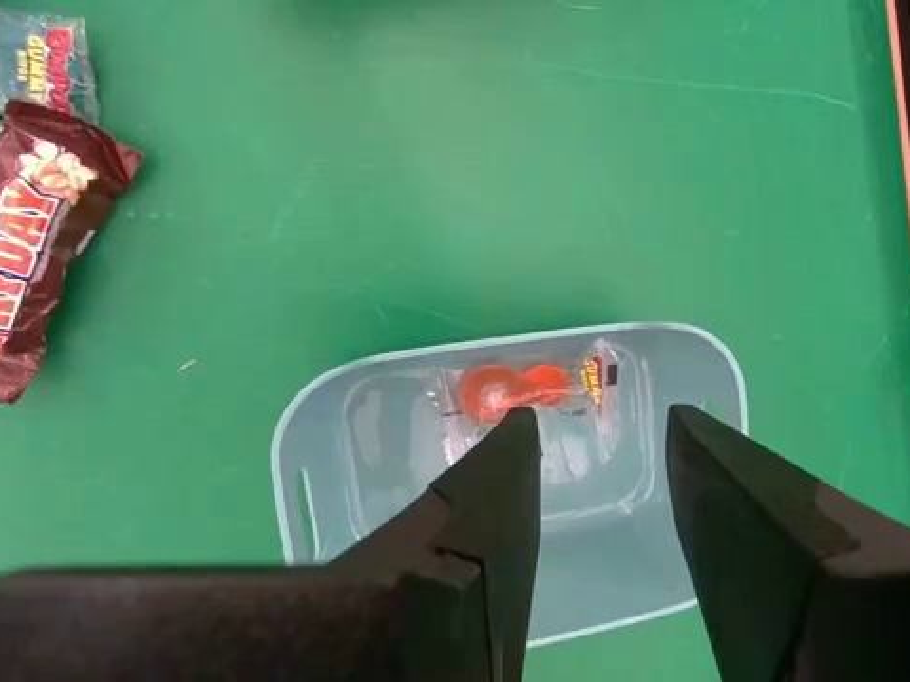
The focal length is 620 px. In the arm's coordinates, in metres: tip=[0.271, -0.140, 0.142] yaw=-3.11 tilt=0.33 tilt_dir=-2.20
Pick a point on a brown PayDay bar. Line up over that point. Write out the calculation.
Brown PayDay bar: at (19, 251)
Where the gripper would land: (495, 357)
Offset right in the image ~ -0.151 m
Offset up in the image ~ 0.038 m
Image right, in the arm's axes = (cos(yaw), sin(yaw)) = (cos(-3.11), sin(-3.11)) = (-1.000, -0.032)
Image up, in the arm's axes = (-sin(yaw), cos(yaw)) = (0.032, -1.000)
Move = offset right * image right + offset up * image up = -0.151 * (-1.000, -0.032) + 0.038 * (0.032, -1.000) = (0.152, -0.033) m
Goal = tip + move = (0.271, -0.140) + (0.152, -0.033) = (0.423, -0.173) m
Distance to move = sqrt(0.152**2 + (-0.033)**2) = 0.156 m
Lined up before moving (within 0.02 m)? 0.156 >= 0.02, so no
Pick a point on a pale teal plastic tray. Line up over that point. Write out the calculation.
Pale teal plastic tray: at (323, 456)
Where the gripper would land: (495, 357)
Offset right in the image ~ -0.063 m
Offset up in the image ~ -0.033 m
Image right, in the arm's axes = (cos(yaw), sin(yaw)) = (cos(-3.11), sin(-3.11)) = (-1.000, -0.032)
Image up, in the arm's axes = (-sin(yaw), cos(yaw)) = (0.032, -1.000)
Move = offset right * image right + offset up * image up = -0.063 * (-1.000, -0.032) + (-0.033) * (0.032, -1.000) = (0.062, 0.035) m
Goal = tip + move = (0.271, -0.140) + (0.062, 0.035) = (0.333, -0.105) m
Distance to move = sqrt(0.062**2 + 0.035**2) = 0.071 m
Lined up before moving (within 0.02 m)? 0.071 >= 0.02, so no
